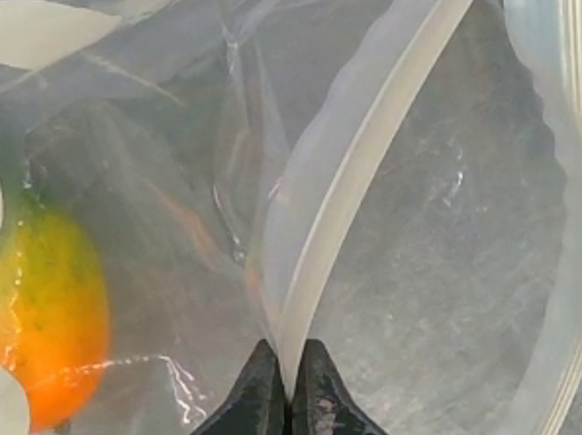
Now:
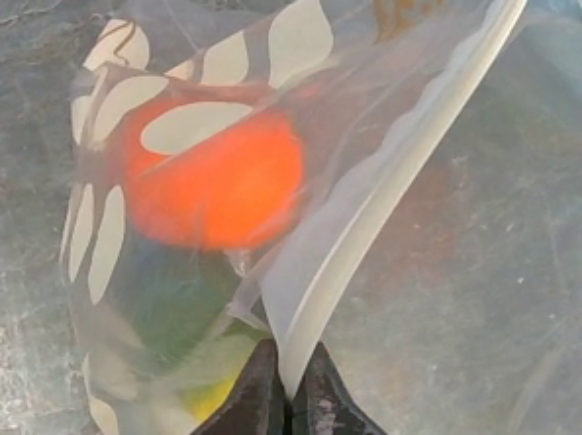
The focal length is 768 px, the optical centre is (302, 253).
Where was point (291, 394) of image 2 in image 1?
on the gripper
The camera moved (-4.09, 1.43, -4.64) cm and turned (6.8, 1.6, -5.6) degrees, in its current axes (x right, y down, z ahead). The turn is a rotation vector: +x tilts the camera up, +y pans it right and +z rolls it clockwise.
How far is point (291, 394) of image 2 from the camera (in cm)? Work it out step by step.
Same point in image 1: it moves with the camera, so can't triangulate
Estimated depth ≈ 11.6 cm
